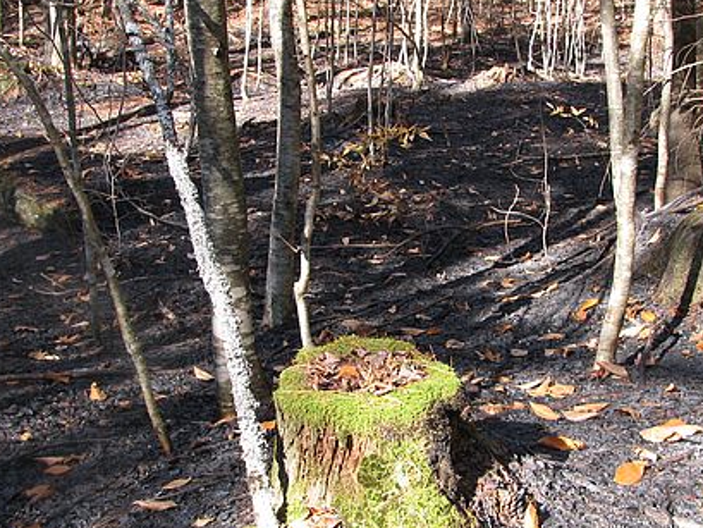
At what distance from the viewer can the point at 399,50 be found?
17.5 m

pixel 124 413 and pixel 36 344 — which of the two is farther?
pixel 36 344

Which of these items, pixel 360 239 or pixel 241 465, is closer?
pixel 241 465

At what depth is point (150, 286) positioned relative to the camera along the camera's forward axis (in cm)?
680

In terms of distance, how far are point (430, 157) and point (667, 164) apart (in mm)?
4036

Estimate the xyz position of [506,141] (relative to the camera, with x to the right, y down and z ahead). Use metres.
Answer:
(2.08, -1.64, 11.10)

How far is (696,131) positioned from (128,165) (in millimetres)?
6379

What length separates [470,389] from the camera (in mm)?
4234

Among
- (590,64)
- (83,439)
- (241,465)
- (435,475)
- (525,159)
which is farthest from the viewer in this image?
(590,64)

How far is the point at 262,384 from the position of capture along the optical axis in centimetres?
394

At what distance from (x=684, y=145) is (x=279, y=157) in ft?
11.3

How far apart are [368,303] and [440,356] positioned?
141 cm

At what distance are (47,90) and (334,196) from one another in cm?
838

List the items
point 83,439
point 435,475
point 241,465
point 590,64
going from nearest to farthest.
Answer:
point 435,475 → point 241,465 → point 83,439 → point 590,64

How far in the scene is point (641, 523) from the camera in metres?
2.80

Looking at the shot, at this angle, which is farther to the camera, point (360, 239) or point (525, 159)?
point (525, 159)

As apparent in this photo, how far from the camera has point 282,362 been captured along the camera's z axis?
509cm

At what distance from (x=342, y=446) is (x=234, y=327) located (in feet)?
1.72

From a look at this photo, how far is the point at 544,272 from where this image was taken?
6.46 metres

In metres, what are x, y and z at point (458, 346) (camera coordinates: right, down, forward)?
(0.67, 0.52, 5.17)

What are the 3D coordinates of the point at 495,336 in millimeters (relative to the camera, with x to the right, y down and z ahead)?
(930, 465, 5294)

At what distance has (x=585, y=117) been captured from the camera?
38.6ft

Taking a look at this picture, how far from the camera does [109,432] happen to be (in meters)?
4.26
